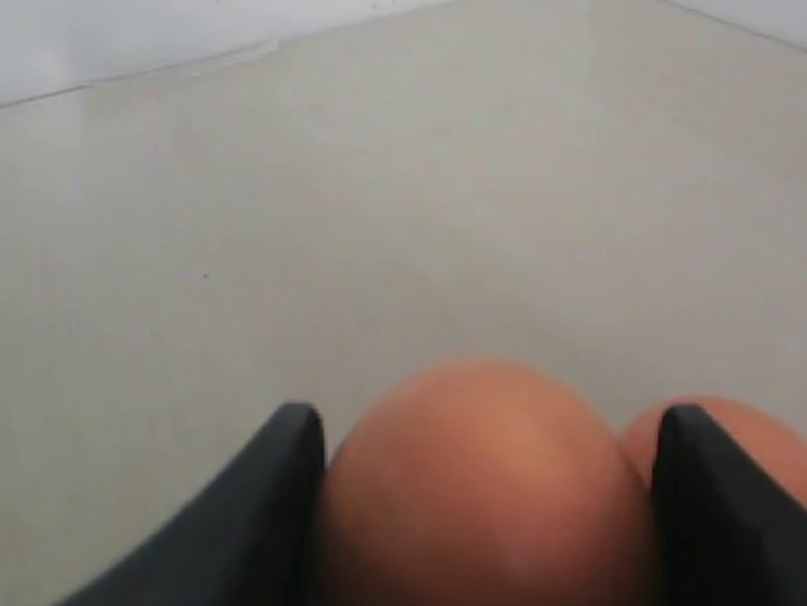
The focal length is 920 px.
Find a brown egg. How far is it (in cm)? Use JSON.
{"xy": [487, 552], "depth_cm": 8.9}
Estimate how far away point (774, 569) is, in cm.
8.1
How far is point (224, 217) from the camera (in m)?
0.384
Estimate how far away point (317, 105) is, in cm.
48.6
